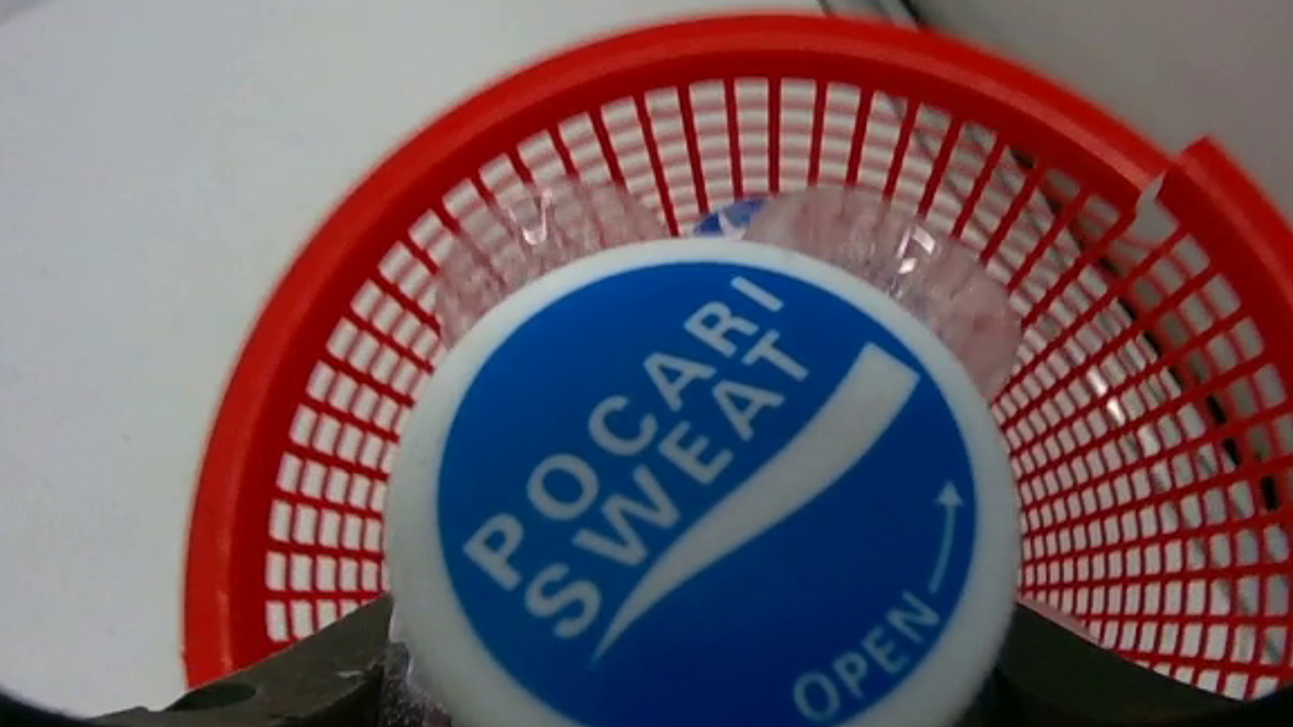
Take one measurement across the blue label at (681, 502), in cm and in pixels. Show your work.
True span ≈ 4.0 cm
Endpoints: (446, 455), (967, 559)
Apparent span = √((967 - 446)² + (559 - 455)²) = 531 px
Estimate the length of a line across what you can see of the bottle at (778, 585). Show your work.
True span ≈ 4.5 cm
Endpoints: (391, 574), (1010, 592)
Apparent span = √((1010 - 391)² + (592 - 574)²) = 619 px
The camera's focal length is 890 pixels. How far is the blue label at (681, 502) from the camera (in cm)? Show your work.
Depth = focal length × true span / apparent span = 890 × 4.0 / 531 = 6.7 cm
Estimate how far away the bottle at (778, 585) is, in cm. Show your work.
Depth = focal length × true span / apparent span = 890 × 4.5 / 619 = 6.5 cm
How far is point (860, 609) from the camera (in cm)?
6.2
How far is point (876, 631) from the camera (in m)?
0.062
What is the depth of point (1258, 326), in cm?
19.4
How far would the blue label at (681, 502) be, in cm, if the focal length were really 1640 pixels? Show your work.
Depth = focal length × true span / apparent span = 1640 × 4.0 / 531 = 12.4 cm
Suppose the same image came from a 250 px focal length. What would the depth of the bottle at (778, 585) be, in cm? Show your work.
Depth = focal length × true span / apparent span = 250 × 4.5 / 619 = 1.8 cm
